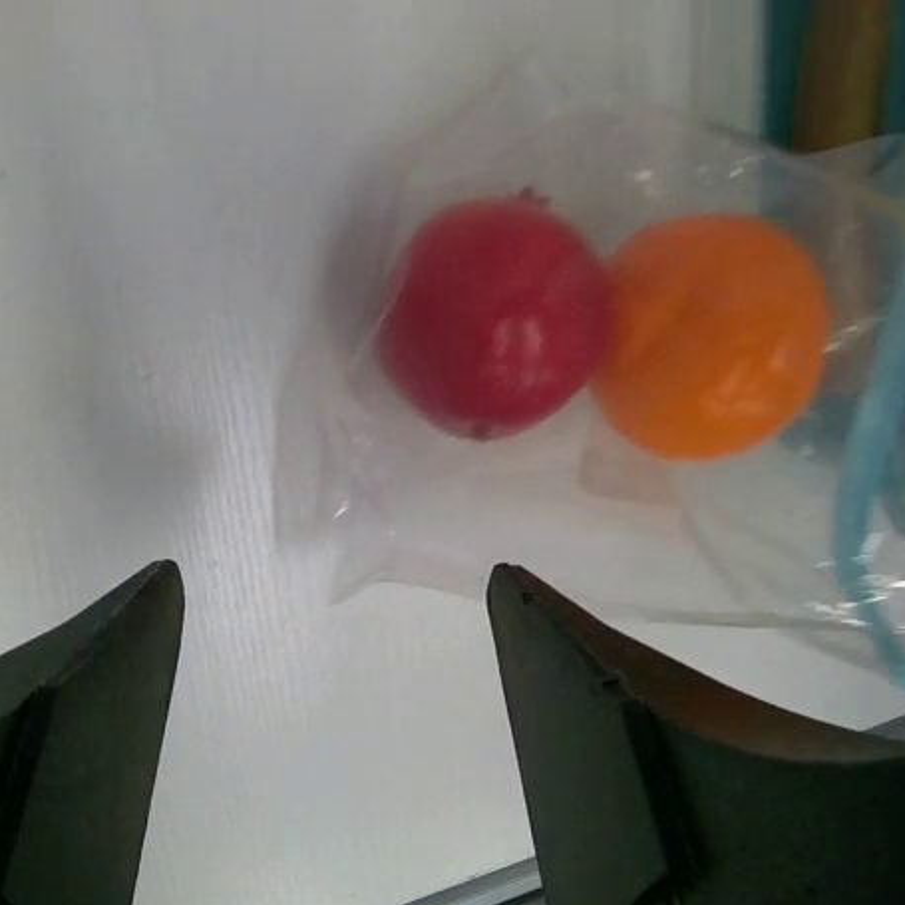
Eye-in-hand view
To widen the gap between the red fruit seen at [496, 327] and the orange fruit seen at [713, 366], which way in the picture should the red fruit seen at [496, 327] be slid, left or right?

left

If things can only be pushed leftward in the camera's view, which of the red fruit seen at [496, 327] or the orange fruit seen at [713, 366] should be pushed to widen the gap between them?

the red fruit

